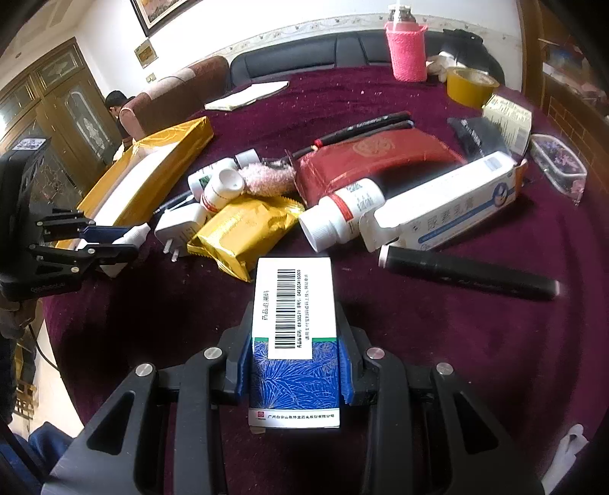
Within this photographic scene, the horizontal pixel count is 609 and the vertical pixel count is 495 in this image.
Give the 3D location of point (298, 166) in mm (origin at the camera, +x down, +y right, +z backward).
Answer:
(-83, 6, -214)

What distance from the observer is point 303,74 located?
53.6 cm

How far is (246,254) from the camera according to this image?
6.35 inches

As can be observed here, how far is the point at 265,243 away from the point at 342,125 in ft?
0.710

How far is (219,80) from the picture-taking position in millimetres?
1388

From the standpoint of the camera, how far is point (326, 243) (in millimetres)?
157

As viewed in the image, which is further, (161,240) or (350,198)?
(161,240)

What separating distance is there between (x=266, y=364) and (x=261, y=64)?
1732 millimetres

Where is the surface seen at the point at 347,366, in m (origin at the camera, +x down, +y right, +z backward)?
(0.039, 0.019, -0.074)

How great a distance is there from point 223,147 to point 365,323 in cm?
33.4

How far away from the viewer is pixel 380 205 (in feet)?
0.486

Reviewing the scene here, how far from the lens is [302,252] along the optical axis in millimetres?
172

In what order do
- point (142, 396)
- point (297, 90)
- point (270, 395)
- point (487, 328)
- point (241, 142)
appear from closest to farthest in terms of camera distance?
point (142, 396) → point (270, 395) → point (487, 328) → point (241, 142) → point (297, 90)

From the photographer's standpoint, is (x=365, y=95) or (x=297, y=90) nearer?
(x=365, y=95)

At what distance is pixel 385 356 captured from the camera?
0.244 feet

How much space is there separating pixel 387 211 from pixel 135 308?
23.1cm

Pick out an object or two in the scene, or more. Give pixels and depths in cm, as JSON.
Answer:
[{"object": "gold box", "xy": [167, 160], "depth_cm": 28.3}, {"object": "dropper bottle", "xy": [133, 233], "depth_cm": 19.1}, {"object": "long white ointment box", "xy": [449, 207], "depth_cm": 13.2}]

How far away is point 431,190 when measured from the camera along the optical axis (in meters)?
0.136
